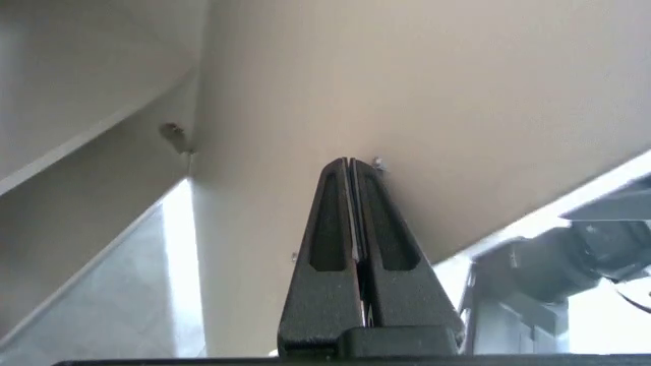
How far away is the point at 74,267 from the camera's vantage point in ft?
1.693

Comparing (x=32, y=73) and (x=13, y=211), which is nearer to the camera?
(x=32, y=73)

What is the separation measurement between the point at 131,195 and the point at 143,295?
214 millimetres

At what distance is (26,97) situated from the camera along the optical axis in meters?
0.348

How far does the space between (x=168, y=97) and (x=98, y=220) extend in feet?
0.803

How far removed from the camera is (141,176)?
2.069ft

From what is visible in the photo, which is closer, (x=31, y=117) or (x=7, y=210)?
(x=31, y=117)

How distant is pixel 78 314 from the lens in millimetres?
605

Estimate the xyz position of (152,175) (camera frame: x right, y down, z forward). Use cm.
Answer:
(-33.5, -2.2, 64.0)

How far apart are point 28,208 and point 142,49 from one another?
1.075 feet

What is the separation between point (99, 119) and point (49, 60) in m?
0.095

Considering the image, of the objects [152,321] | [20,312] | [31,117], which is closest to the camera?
[31,117]

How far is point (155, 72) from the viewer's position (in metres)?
0.431

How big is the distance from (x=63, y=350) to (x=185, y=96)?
49.4 centimetres

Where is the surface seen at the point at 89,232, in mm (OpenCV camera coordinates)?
(-394, 77, 548)

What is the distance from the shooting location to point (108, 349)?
23.56 inches

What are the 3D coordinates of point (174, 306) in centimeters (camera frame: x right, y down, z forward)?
(-31.4, 25.1, 68.6)

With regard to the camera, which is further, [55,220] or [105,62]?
[55,220]

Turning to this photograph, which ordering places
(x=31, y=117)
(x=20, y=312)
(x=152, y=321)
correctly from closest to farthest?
(x=31, y=117) < (x=20, y=312) < (x=152, y=321)

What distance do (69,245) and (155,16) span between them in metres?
0.381

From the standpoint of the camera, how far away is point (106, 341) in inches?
23.73

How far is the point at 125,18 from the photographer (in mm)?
451

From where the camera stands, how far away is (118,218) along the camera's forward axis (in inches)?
22.76
